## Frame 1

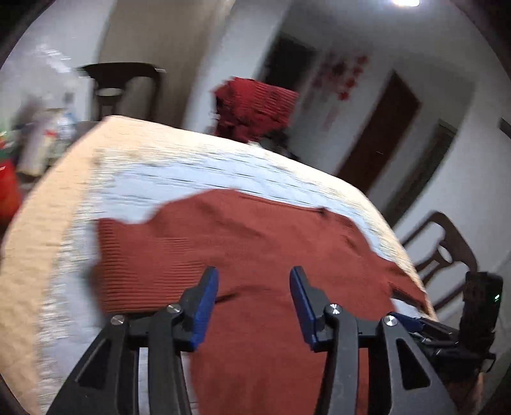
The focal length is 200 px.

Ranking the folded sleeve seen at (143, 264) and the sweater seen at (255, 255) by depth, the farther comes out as the sweater.
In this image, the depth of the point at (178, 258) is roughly 0.186 m.
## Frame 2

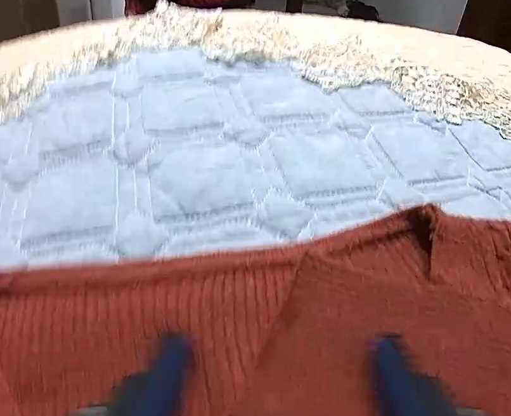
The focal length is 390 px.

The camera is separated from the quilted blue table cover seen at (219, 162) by 0.193 m.
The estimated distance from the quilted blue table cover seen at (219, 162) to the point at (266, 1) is 2.574 m.
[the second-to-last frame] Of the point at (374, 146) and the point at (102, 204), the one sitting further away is the point at (374, 146).
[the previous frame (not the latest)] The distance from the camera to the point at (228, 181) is 0.358 m.
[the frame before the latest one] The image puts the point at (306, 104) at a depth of 2.818 m.
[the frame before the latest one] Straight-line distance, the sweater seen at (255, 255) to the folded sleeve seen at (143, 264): 0.133 m.
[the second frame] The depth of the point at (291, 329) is 0.122 m.
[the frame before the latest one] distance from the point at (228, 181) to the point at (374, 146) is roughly 2.795 m
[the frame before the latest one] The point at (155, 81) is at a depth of 0.500 m.
